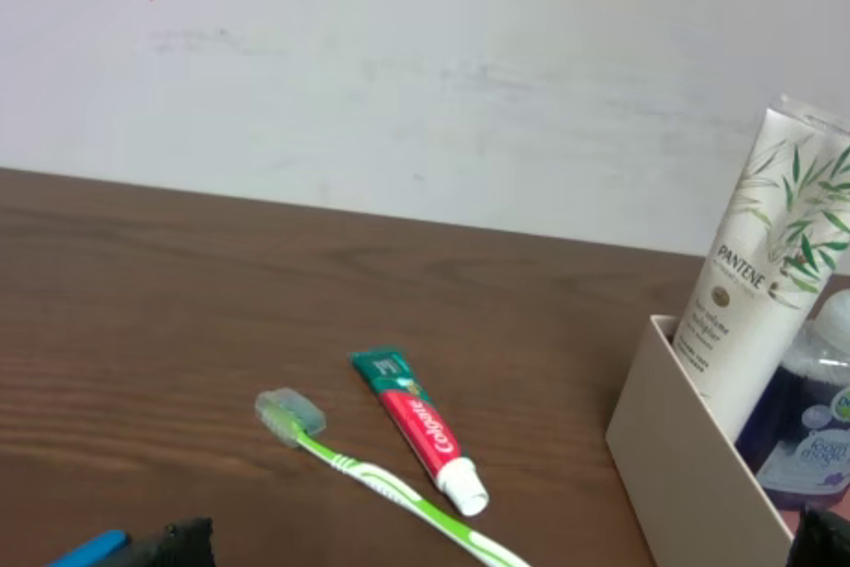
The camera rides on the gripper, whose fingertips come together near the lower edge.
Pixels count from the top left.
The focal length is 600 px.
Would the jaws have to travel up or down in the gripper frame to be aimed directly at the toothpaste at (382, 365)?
Down.

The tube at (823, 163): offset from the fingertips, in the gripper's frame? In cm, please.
13.2cm right / 2.7cm up / 17.2cm forward.

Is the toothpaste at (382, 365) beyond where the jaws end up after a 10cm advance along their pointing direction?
Yes.

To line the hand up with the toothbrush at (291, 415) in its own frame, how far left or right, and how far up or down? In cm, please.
10.8cm left / 11.3cm down.

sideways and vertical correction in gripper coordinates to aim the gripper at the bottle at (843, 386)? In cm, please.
17.6cm right / 8.4cm down.

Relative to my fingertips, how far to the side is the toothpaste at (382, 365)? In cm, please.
6.8cm left.

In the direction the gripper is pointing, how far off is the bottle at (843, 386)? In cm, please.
Roughly 18.6cm.

